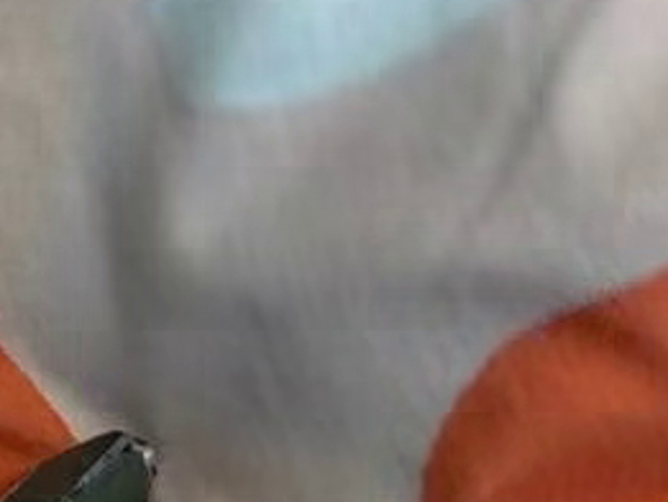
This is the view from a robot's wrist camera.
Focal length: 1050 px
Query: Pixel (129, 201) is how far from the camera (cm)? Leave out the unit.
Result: 10
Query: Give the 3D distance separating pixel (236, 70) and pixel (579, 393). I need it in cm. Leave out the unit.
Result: 4
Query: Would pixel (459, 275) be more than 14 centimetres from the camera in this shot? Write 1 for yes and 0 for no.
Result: 0
